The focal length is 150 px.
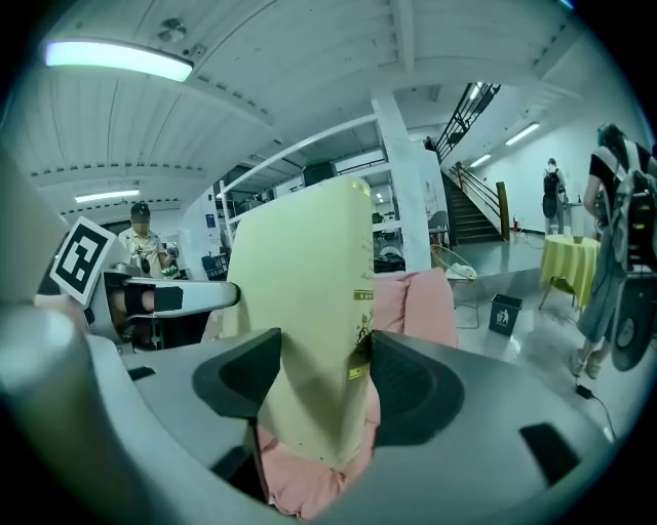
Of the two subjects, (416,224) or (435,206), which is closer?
(416,224)

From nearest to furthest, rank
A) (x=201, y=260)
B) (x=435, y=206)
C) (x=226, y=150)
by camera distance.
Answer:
1. (x=226, y=150)
2. (x=435, y=206)
3. (x=201, y=260)

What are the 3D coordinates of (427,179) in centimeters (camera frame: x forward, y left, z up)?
(292.1, -226.3, 178.2)

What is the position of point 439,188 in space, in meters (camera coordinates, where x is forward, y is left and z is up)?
(2.635, -2.333, 1.466)

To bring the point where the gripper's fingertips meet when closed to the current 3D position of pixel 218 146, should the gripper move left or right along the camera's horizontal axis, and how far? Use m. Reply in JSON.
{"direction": "left", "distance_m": 1.784}

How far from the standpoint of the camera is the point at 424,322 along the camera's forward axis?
0.370 meters

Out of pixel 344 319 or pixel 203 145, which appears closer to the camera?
pixel 344 319

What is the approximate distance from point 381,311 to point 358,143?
1.522 metres

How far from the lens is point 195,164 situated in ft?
6.919

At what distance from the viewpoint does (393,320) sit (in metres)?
0.456

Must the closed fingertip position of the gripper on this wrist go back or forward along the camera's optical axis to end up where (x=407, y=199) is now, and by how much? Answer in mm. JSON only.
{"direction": "forward", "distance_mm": 1166}

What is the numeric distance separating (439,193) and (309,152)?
286.9cm

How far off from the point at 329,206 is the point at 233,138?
297.2 centimetres

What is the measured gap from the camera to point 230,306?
121mm

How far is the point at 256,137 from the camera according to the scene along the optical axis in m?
1.892

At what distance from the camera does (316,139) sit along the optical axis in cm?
110.2

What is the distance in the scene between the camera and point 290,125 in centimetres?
174.3

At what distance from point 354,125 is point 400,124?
1.947 ft

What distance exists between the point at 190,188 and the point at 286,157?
10.159 ft

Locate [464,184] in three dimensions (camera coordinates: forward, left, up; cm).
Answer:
(352.2, -417.4, 227.7)

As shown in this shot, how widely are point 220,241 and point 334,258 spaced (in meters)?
5.715

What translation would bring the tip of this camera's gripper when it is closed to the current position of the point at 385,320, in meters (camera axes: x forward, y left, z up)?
(0.355, -0.194, -0.146)

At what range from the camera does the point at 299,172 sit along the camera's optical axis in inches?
70.51

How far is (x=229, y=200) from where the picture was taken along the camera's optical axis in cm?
503.5

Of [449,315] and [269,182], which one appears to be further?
[269,182]

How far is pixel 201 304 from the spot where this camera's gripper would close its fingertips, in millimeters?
98

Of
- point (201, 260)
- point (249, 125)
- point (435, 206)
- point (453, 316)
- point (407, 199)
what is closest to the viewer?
point (453, 316)
